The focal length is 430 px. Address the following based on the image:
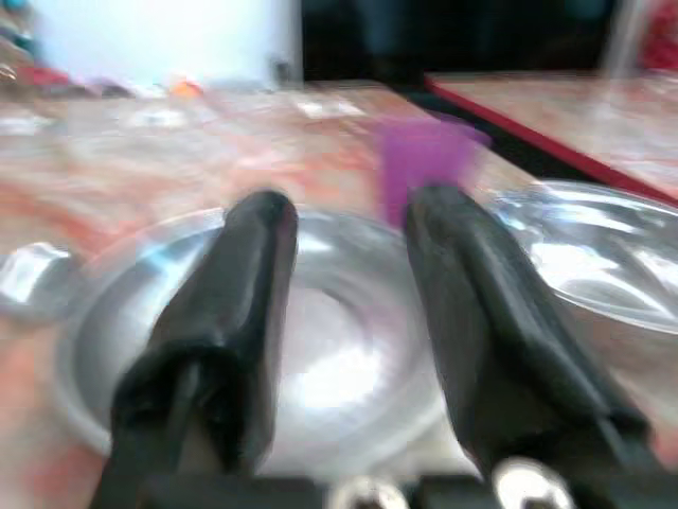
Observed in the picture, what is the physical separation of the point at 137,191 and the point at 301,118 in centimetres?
34.2

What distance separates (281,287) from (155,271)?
203mm

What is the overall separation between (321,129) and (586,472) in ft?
1.962

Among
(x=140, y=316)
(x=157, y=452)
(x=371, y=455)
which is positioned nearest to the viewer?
(x=157, y=452)

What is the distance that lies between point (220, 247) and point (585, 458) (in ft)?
0.212

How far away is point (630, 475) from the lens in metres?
0.058

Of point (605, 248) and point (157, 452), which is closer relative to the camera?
point (157, 452)

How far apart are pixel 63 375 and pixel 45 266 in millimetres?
102

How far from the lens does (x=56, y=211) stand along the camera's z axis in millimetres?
375

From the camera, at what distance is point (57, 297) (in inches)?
9.58

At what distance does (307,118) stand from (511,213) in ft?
1.526

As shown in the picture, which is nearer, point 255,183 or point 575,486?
point 575,486

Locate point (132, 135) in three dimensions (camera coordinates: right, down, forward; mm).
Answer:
(-292, -163, 608)

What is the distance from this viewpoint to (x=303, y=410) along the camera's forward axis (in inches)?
7.42

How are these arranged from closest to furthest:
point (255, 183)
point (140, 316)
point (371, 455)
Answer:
point (371, 455), point (140, 316), point (255, 183)

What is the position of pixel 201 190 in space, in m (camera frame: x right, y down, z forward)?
(-0.134, -0.058, 0.421)

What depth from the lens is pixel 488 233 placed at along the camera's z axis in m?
0.070

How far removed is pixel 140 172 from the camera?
472 mm

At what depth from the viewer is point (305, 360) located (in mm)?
217

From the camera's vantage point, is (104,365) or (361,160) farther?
(361,160)

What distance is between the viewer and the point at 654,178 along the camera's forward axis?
1.366ft

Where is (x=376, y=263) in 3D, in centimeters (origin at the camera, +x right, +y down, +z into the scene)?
(2.2, 0.8, 25.8)

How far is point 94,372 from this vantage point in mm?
188
